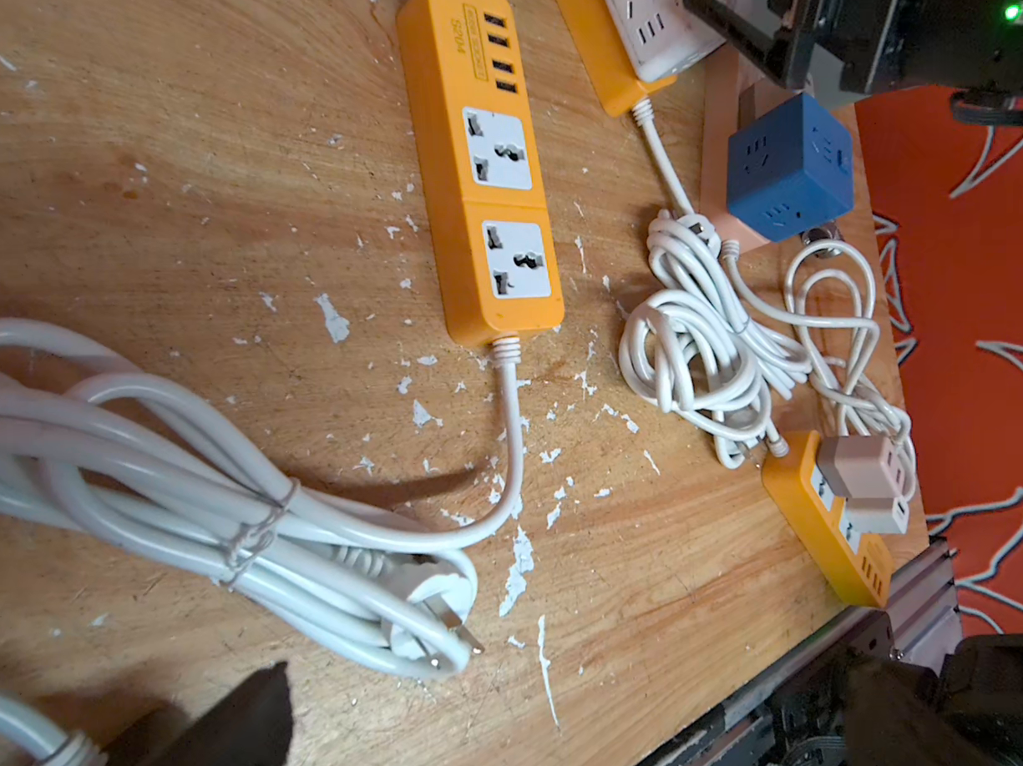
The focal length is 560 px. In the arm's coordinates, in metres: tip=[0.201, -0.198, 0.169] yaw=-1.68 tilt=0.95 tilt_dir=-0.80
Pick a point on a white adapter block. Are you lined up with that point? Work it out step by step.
White adapter block: at (665, 36)
Going straight down, the gripper lands at: (311, 603)
Gap right in the image ~ 0.148 m
Gap up in the image ~ 0.264 m
Image right, in the arm's axes = (cos(yaw), sin(yaw)) = (cos(-1.68), sin(-1.68)) = (-0.109, -0.994)
Image up, in the arm's axes = (-sin(yaw), cos(yaw)) = (0.994, -0.109)
Move = gap right * image right + gap up * image up = 0.148 * (-0.109, -0.994) + 0.264 * (0.994, -0.109) = (0.246, -0.176) m
New position = tip + move = (0.201, -0.198) + (0.246, -0.176) = (0.447, -0.374) m
Length of the move = sqrt(0.246**2 + (-0.176)**2) = 0.302 m
Lined up (within 0.02 m)? 0.302 >= 0.02, so no
